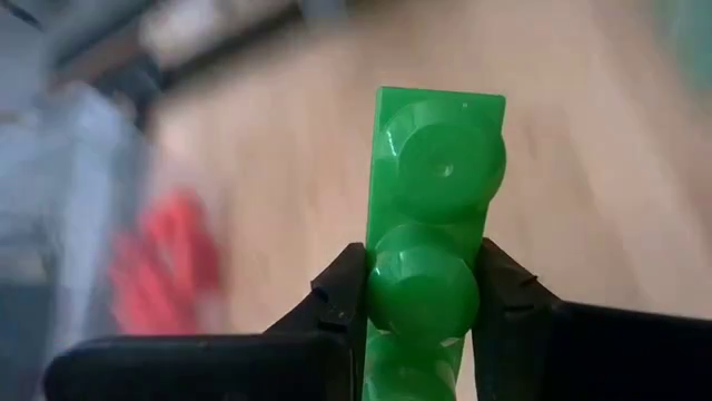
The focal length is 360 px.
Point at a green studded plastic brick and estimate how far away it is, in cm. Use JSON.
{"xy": [438, 145], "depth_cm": 8.0}
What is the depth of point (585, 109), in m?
0.263
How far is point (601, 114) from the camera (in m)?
0.257
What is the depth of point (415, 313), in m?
0.085
